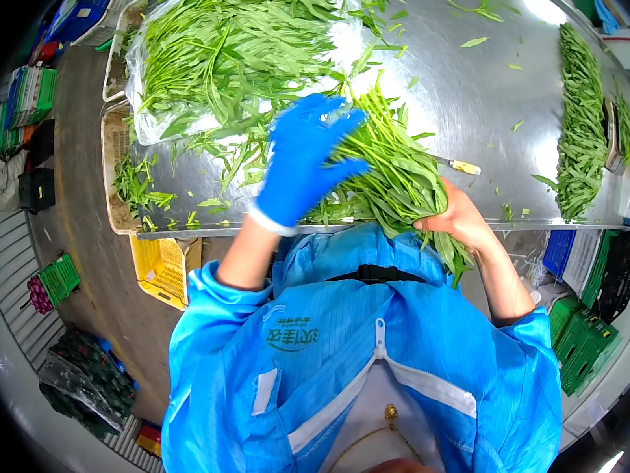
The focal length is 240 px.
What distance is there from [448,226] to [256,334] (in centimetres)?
28.4

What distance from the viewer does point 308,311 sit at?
0.243 m

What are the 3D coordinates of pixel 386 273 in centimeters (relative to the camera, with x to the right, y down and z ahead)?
(9.7, 5.1, 31.9)

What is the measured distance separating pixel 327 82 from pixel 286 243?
0.449 meters

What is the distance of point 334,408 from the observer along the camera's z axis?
14.5cm

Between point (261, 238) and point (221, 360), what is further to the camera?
point (261, 238)

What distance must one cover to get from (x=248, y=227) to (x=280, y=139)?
11.0 cm

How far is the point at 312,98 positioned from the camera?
18.32 inches

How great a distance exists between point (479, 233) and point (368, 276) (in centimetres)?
17.0

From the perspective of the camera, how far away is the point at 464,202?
11.51 inches

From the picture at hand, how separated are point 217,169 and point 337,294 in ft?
1.530

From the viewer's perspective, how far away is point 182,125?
0.484 metres

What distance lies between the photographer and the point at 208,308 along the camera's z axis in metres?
0.282

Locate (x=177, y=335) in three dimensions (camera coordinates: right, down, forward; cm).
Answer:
(-20.5, 14.3, 29.2)

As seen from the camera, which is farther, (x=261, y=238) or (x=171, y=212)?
(x=171, y=212)

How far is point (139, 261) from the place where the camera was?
1163 mm

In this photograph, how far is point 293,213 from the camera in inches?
10.57

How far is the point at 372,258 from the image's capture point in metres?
0.356

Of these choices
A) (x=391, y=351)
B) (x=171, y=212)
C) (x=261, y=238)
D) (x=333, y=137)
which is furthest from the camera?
(x=171, y=212)

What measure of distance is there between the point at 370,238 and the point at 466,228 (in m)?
0.160

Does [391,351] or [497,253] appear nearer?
[391,351]

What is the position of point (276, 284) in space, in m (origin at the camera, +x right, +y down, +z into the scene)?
(-0.092, 0.112, 0.558)

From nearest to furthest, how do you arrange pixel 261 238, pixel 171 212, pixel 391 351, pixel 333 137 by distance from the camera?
pixel 391 351 < pixel 333 137 < pixel 261 238 < pixel 171 212
